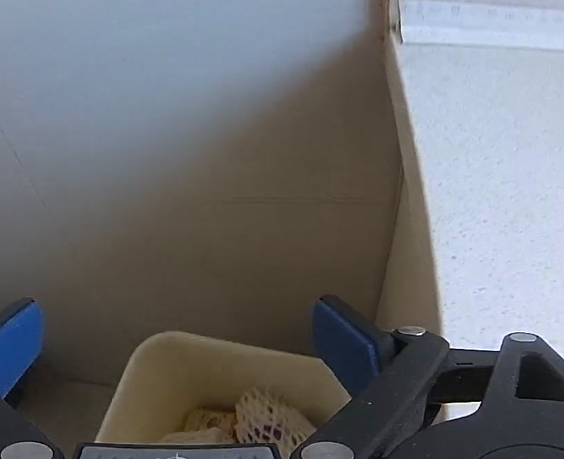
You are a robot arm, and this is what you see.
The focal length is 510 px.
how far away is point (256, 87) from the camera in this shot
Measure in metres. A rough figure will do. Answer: around 0.35m
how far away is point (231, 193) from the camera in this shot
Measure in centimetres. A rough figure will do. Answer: around 44cm
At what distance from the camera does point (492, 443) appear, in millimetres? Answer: around 62mm
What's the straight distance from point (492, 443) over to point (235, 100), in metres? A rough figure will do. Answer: around 0.33m
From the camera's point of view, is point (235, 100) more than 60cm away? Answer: no
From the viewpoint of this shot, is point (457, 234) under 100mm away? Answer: no
